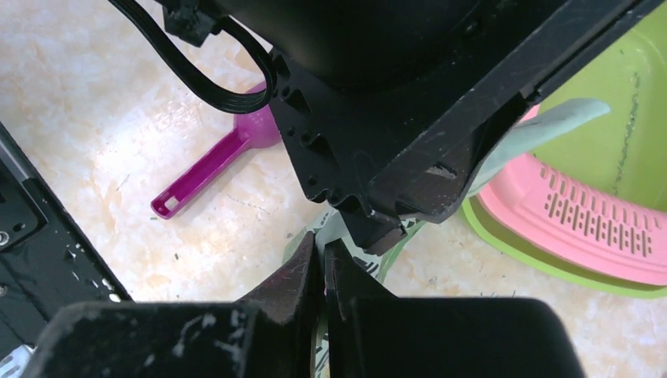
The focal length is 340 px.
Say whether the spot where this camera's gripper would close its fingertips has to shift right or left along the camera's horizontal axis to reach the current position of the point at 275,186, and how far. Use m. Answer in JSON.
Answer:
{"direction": "left", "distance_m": 0.059}

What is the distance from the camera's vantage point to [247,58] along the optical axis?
37.6 centimetres

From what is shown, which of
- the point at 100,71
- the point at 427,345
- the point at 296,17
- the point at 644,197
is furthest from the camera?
the point at 644,197

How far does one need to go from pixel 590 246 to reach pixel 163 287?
1.366ft

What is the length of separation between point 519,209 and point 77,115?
442mm

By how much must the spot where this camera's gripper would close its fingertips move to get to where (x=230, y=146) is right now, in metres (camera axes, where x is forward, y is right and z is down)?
(0.200, -0.102, -0.067)

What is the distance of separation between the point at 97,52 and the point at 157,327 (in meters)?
0.43

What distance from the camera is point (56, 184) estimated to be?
339 mm

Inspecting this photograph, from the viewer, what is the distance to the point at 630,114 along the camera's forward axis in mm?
441

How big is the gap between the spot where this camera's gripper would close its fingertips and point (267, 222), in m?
0.23

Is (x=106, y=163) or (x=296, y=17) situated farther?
(x=106, y=163)

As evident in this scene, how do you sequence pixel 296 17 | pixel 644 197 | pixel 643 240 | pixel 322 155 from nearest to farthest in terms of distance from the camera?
pixel 296 17 < pixel 322 155 < pixel 643 240 < pixel 644 197

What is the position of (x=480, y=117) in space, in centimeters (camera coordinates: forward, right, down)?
(6.3, 2.7, -1.4)

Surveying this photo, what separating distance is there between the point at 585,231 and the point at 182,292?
397 mm

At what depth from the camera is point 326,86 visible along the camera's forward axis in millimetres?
84

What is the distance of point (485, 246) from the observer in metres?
0.40

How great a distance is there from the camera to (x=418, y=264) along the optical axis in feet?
1.27

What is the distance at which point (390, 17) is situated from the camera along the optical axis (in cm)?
5.4

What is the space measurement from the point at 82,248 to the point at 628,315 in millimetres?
639

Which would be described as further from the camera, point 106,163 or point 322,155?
point 106,163

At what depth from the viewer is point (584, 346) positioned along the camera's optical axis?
41.2cm

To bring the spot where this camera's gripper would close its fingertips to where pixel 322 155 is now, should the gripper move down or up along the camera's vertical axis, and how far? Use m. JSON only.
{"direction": "up", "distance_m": 0.029}

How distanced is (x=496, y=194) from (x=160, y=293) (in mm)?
343

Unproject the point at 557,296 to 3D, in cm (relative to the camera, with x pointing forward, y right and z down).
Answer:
(41.1, 27.3, 12.8)

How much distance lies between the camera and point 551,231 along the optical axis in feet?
1.00

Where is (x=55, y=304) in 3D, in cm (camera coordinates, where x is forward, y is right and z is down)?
(32.9, -27.2, 11.0)

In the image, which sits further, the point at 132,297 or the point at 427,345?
the point at 132,297
